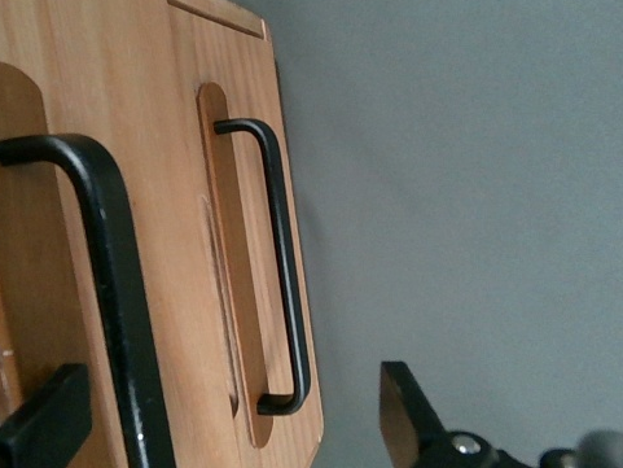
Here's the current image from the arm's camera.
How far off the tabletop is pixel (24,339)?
11.2 inches
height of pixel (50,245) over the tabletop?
10.6 inches
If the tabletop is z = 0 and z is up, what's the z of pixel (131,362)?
11.2 inches
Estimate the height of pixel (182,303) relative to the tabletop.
7.9 inches
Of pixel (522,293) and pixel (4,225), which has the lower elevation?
Pixel (522,293)
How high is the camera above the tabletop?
14.9 inches
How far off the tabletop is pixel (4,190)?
11.0 inches
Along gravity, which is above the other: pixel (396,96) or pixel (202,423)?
Pixel (202,423)
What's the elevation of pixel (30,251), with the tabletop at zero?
10.9 inches
